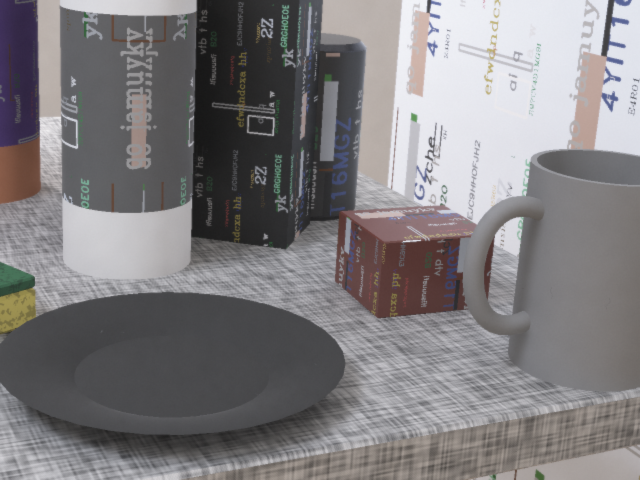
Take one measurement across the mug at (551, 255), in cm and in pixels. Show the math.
Real size: about 11.6 cm
Edges: (551, 150), (551, 382)
Size in the image = 382 - 150 = 232 px
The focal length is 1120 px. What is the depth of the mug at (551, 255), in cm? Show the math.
Depth = focal length * real size / size in the image = 1120 * 11.6 / 232 = 56.0 cm
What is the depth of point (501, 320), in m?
0.536
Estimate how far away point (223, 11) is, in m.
0.675
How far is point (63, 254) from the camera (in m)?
0.664
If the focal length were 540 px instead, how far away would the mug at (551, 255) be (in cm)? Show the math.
Depth = focal length * real size / size in the image = 540 * 11.6 / 232 = 27.0 cm
